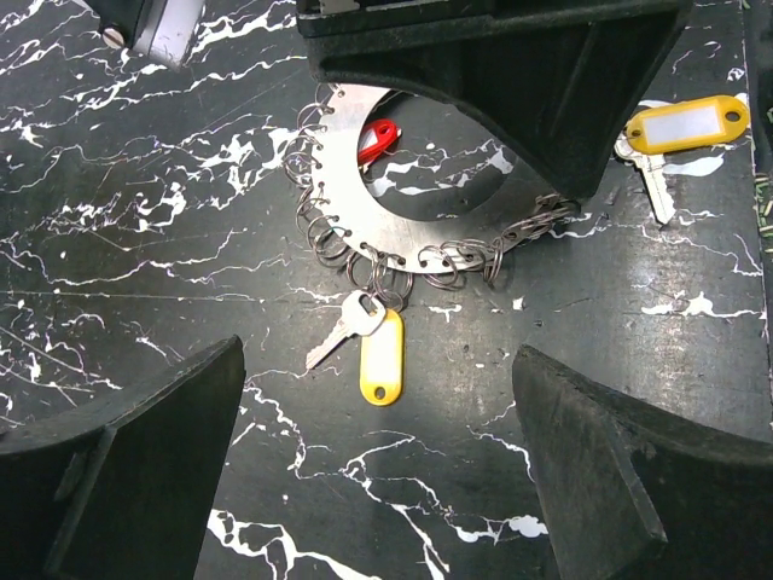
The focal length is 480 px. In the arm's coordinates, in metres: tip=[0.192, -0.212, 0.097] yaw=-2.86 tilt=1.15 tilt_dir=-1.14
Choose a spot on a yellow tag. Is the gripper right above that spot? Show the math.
Yellow tag: at (684, 125)
Going straight down, the gripper lands at: (431, 375)
Gap right in the picture ≈ 0.120 m
Gap up in the picture ≈ 0.109 m
Picture right, in the arm's axes = (cos(yaw), sin(yaw)) = (cos(-2.86), sin(-2.86)) = (-0.961, -0.278)
Picture up, in the arm's axes = (-sin(yaw), cos(yaw)) = (0.278, -0.961)
Move = gap right × picture right + gap up × picture up = 0.120 × (-0.961, -0.278) + 0.109 × (0.278, -0.961) = (-0.085, -0.138) m
Goal = tip + move = (0.192, -0.212) + (-0.085, -0.138) = (0.107, -0.350) m
Distance to move = √((-0.085)² + (-0.138)²) = 0.162 m
Lined up (within 0.02 m)? 0.162 ≥ 0.02, so no
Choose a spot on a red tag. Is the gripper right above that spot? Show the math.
Red tag: at (378, 139)
Going straight down, the gripper lands at: (431, 375)
Gap right in the picture ≈ -0.027 m
Gap up in the picture ≈ 0.130 m
Picture right, in the arm's axes = (cos(yaw), sin(yaw)) = (cos(-2.86), sin(-2.86)) = (-0.961, -0.278)
Picture up, in the arm's axes = (-sin(yaw), cos(yaw)) = (0.278, -0.961)
Move = gap right × picture right + gap up × picture up = -0.027 × (-0.961, -0.278) + 0.130 × (0.278, -0.961) = (0.062, -0.117) m
Goal = tip + move = (0.192, -0.212) + (0.062, -0.117) = (0.254, -0.329) m
Distance to move = √(0.062² + (-0.117)²) = 0.132 m
Lined up (within 0.02 m)? 0.132 ≥ 0.02, so no
